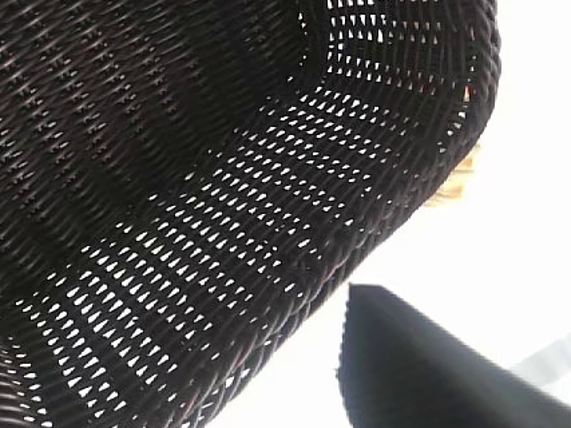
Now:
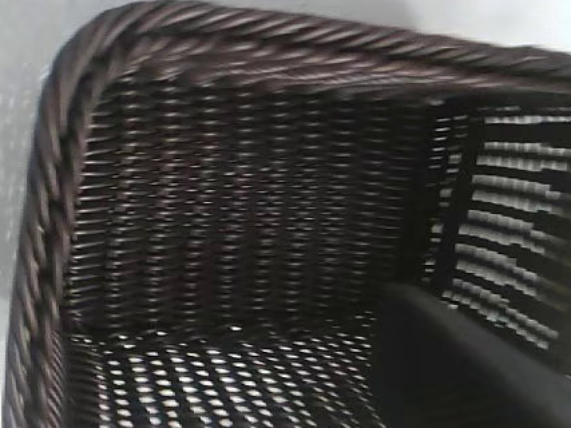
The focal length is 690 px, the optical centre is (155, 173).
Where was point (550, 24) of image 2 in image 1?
out of view
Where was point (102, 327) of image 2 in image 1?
on the gripper
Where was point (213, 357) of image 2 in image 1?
on the gripper
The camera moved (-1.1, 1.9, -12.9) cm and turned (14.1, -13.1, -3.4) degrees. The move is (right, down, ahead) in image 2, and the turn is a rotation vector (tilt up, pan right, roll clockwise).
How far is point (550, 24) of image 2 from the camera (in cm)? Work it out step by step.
Match in image 1: out of view, so can't triangulate
Depth by eye: about 52.8 cm
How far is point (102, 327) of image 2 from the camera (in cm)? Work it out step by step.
Match in image 1: it moves with the camera, so can't triangulate
Depth by eye: about 10.2 cm
